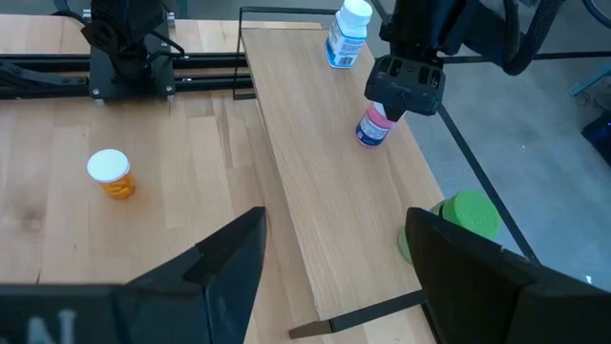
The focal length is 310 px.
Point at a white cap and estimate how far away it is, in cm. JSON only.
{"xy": [109, 162], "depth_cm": 38.2}
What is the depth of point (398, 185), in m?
0.36
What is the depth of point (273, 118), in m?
0.38
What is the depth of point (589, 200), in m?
1.71
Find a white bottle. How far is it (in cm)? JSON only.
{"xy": [345, 43], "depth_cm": 41.2}
